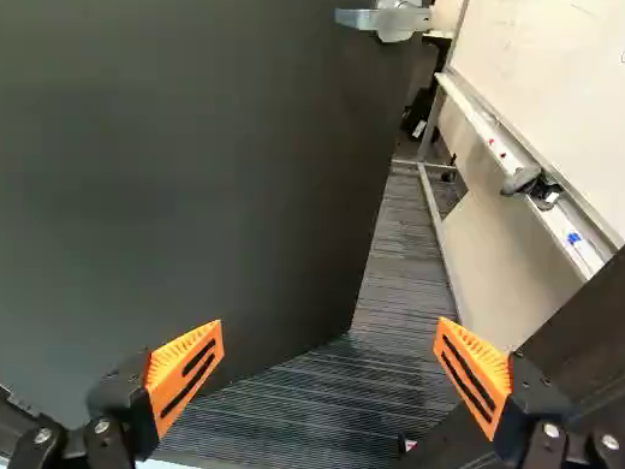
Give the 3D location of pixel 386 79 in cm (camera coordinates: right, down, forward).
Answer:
(14.1, -29.1, 56.8)

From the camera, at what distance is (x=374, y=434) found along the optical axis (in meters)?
0.854

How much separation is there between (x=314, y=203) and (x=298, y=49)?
0.954 ft

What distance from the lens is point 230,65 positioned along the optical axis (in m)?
0.448

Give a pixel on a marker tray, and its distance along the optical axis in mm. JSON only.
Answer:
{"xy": [511, 155], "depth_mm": 895}

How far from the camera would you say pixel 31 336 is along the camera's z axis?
55.1 centimetres

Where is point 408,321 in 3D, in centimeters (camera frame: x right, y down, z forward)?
(41.2, 37.8, 119.1)

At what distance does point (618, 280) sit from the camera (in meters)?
0.196

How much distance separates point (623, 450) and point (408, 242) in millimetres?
1574

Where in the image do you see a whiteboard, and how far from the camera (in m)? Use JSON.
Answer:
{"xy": [589, 69], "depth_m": 0.679}

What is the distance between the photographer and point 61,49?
0.365 metres

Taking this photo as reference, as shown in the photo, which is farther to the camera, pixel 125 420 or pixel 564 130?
pixel 564 130

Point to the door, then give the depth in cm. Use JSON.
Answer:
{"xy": [154, 165], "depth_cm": 48.2}

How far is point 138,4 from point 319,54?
0.250 metres

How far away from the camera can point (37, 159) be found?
412mm

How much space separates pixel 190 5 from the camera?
0.393 metres

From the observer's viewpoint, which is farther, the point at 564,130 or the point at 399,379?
the point at 399,379

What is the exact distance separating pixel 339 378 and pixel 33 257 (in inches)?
35.38

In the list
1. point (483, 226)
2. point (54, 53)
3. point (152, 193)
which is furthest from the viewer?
point (483, 226)

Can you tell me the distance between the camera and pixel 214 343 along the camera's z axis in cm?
17.9
